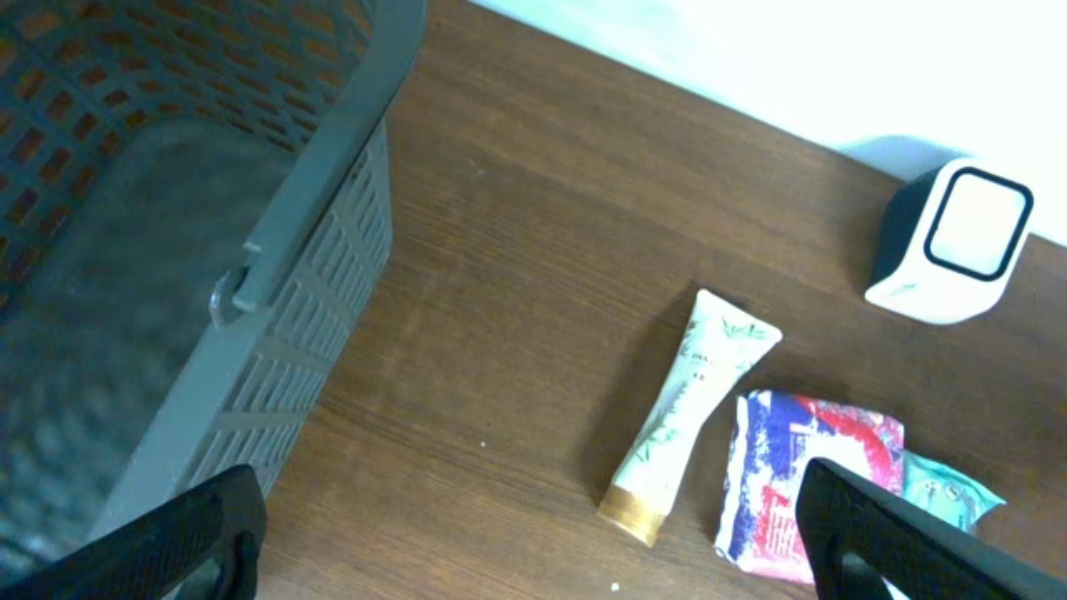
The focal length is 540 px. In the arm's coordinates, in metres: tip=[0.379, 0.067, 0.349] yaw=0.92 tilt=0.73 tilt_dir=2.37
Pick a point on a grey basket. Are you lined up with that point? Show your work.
Grey basket: pixel (197, 227)
Spot straight below the gripper: (485, 457)
Gap right in the image: about -0.233 m
Gap up in the image: about 0.174 m
Image right, in the arm's axes = (cos(yaw), sin(yaw)) = (cos(0.92), sin(0.92)) = (0.606, 0.796)
Image up, in the arm's axes = (-sin(yaw), cos(yaw)) = (-0.796, 0.606)
Move = gap right * image right + gap up * image up = -0.233 * (0.606, 0.796) + 0.174 * (-0.796, 0.606) = (-0.280, -0.080) m
Target = tip + move = (0.379, 0.067) + (-0.280, -0.080) = (0.099, -0.013) m
Length of the move = sqrt((-0.280)^2 + (-0.080)^2) = 0.291 m
Lined up (within 0.02 m)? 0.291 >= 0.02, so no
